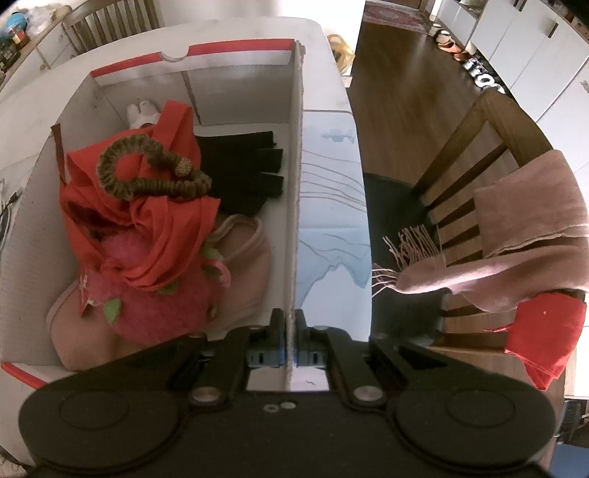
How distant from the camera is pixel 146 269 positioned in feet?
0.414

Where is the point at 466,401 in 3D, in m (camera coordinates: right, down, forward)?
(0.040, 0.035, 0.046)

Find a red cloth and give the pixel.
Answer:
[545,338]

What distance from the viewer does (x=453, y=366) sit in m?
0.062

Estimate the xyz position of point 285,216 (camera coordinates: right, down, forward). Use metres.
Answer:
(-0.005, -0.030, 0.239)

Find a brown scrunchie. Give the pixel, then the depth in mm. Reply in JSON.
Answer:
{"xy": [147, 173], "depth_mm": 140}

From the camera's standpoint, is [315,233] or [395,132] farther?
[395,132]

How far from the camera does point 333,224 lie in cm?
24.6

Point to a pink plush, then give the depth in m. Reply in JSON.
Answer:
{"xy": [162, 309], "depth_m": 0.145}

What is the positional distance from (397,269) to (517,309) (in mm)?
282

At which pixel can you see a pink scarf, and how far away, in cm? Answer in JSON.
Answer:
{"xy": [515, 235], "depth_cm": 31.5}

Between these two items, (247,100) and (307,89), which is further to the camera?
(307,89)

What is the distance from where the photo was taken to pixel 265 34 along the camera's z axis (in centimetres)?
33.9

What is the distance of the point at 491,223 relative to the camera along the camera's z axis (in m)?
0.372

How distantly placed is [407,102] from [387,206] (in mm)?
1098

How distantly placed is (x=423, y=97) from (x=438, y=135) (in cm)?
31.2

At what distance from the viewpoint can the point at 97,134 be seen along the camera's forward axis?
0.213 metres

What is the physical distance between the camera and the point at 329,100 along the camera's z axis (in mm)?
292

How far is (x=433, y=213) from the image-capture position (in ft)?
1.976

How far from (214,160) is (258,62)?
100mm

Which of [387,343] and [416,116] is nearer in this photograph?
[387,343]
